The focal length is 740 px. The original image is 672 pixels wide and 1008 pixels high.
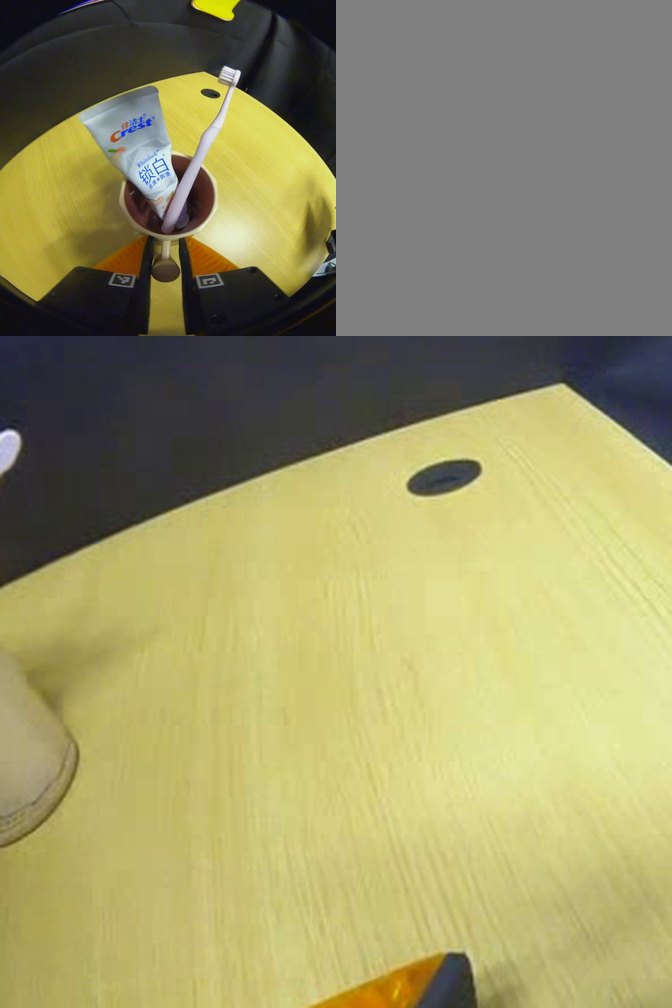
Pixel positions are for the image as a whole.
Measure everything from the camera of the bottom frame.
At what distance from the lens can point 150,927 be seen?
0.284m

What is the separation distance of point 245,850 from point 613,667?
0.181 metres

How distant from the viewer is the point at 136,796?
13.87 inches

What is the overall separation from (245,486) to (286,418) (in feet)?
0.243

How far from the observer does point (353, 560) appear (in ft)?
1.463

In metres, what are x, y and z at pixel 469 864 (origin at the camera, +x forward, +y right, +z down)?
(0.248, 0.044, 0.077)

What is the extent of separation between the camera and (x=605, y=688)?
0.937 feet

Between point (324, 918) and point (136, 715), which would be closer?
point (324, 918)

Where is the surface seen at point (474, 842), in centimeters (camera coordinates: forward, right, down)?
(25.4, 4.7, 7.0)

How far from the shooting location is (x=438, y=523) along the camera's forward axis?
17.58 inches

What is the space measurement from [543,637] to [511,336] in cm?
35.6

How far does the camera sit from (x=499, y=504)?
438 mm

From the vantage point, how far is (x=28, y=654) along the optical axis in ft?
1.745

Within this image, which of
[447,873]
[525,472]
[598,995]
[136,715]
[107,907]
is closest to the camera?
[598,995]

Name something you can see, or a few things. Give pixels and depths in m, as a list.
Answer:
- bare desktop (598, 771): 0.254 m

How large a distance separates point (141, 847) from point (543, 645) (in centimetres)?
21.7

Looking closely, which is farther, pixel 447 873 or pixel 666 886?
pixel 447 873

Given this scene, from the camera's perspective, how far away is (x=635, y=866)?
217mm
